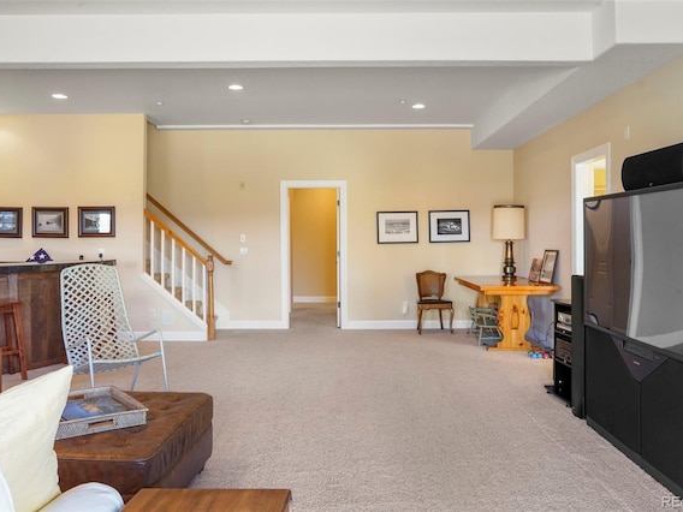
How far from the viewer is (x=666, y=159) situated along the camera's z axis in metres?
2.52

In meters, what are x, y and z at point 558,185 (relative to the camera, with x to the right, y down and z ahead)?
(2.50, -0.81, 5.28)

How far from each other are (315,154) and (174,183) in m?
2.09

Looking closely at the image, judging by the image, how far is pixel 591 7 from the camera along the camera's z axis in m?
3.33

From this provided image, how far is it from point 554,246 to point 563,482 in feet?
11.6

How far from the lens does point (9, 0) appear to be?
335 centimetres

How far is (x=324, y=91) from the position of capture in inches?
198

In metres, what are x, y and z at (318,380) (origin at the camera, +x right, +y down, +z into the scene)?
(-0.21, 1.14, 4.25)

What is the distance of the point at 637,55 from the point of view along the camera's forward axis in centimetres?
323

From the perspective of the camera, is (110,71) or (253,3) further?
(110,71)

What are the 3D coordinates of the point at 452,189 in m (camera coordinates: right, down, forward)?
(1.65, -0.99, 6.83)

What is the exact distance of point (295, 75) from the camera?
4479mm

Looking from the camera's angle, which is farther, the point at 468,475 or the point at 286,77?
the point at 286,77

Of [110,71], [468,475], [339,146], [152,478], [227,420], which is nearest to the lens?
[152,478]

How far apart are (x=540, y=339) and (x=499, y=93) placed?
3019 mm

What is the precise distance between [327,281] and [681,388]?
316 inches

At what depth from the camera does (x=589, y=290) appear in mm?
3093

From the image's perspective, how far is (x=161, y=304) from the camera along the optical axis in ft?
20.1

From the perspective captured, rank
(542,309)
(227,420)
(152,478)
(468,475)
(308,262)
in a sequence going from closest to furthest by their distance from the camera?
(152,478) < (468,475) < (227,420) < (542,309) < (308,262)

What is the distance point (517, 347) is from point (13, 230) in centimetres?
654

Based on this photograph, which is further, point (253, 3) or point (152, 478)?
point (253, 3)

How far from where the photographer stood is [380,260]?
685cm

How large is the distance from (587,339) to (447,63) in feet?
7.50
